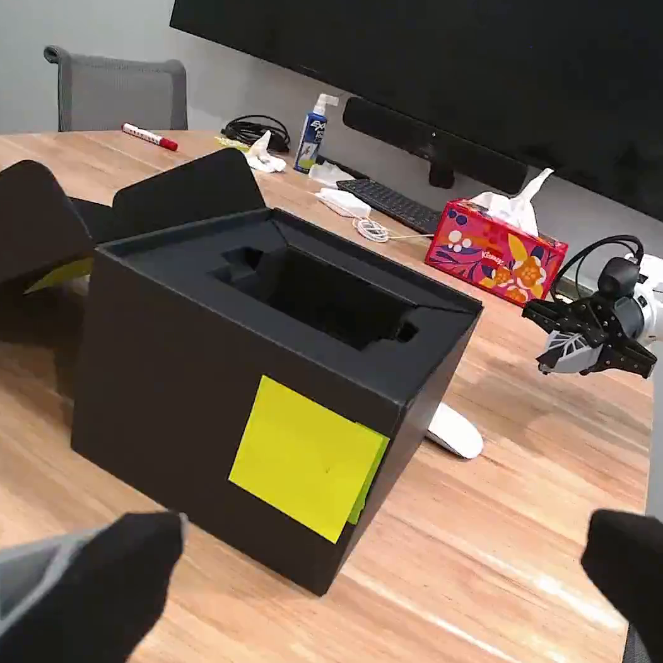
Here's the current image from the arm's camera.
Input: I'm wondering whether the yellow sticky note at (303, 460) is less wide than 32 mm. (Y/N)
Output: N
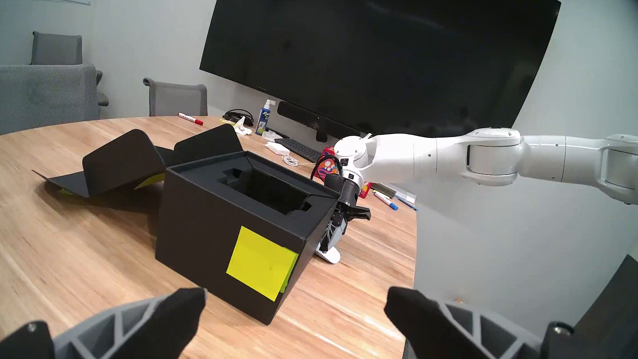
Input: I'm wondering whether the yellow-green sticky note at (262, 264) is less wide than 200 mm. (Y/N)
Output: Y
